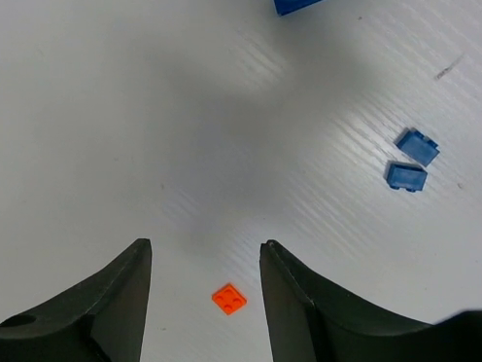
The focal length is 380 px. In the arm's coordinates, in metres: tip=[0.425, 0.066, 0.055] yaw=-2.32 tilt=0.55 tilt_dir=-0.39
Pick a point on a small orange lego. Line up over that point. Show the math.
Small orange lego: at (227, 298)
Going straight down, the gripper lands at: (232, 188)
Offset right in the picture ≈ -0.002 m
Offset up in the picture ≈ -0.073 m
Picture right, in the arm's axes = (cos(yaw), sin(yaw)) = (cos(-2.32), sin(-2.32)) = (-0.681, -0.732)
Picture up, in the arm's axes = (-sin(yaw), cos(yaw)) = (0.732, -0.681)
Move = offset right × picture right + offset up × picture up = -0.002 × (-0.681, -0.732) + (-0.073) × (0.732, -0.681) = (-0.052, 0.051) m
Target = tip + move = (0.425, 0.066) + (-0.052, 0.051) = (0.373, 0.117) m
Distance to move = √((-0.052)² + 0.051²) = 0.073 m
Lined up to begin with (within 0.02 m)? 0.073 ≥ 0.02, so no
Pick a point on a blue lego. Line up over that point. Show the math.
Blue lego: at (422, 148)
Going straight down, the gripper lands at: (232, 188)
Offset right in the picture ≈ 0.092 m
Offset up in the picture ≈ 0.028 m
Picture right, in the arm's axes = (cos(yaw), sin(yaw)) = (cos(-2.32), sin(-2.32)) = (-0.681, -0.732)
Picture up, in the arm's axes = (-sin(yaw), cos(yaw)) = (0.732, -0.681)
Move = offset right × picture right + offset up × picture up = 0.092 × (-0.681, -0.732) + 0.028 × (0.732, -0.681) = (-0.042, -0.086) m
Target = tip + move = (0.425, 0.066) + (-0.042, -0.086) = (0.383, -0.020) m
Distance to move = √((-0.042)² + (-0.086)²) = 0.096 m
Lined up to begin with (within 0.02 m)? 0.096 ≥ 0.02, so no
